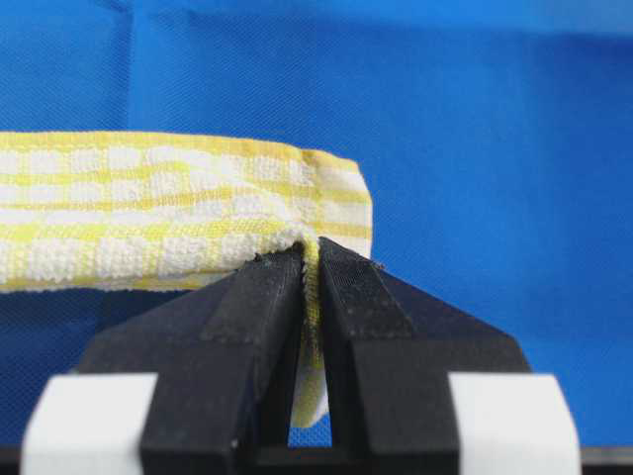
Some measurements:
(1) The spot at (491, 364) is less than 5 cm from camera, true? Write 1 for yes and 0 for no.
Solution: 0
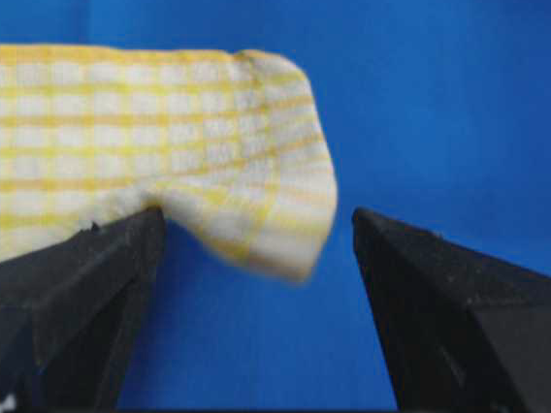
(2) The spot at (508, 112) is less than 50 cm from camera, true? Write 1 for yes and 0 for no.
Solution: 1
